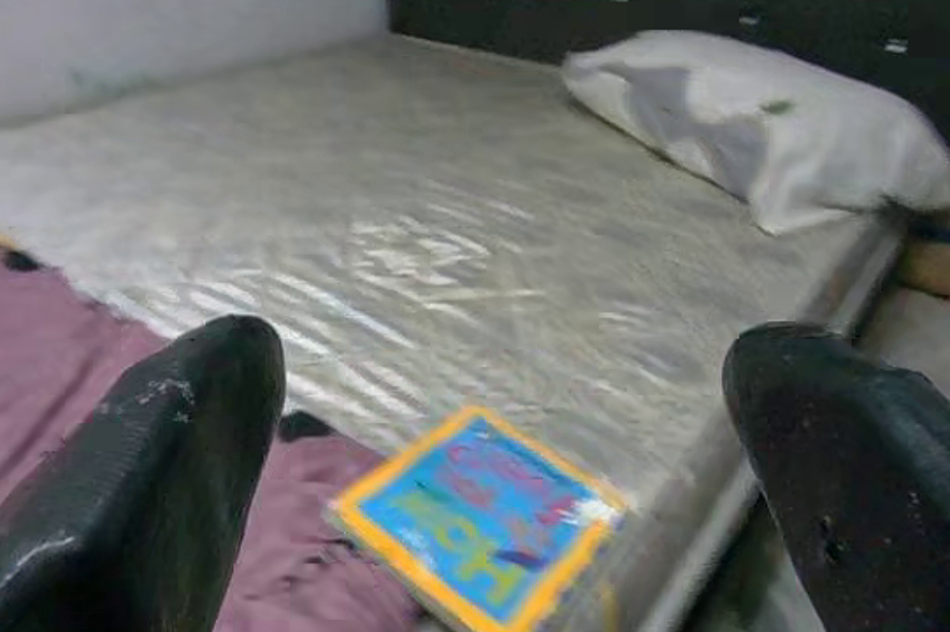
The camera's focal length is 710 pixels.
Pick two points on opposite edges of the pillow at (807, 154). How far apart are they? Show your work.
Actual span ~ 65.2 cm
Endpoints: (566, 65), (948, 206)
Span in the image = sqrt((948 - 566)**2 + (206 - 65)**2) = 407 px
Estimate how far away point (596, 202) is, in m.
1.00
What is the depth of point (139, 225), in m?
0.91
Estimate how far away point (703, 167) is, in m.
1.06
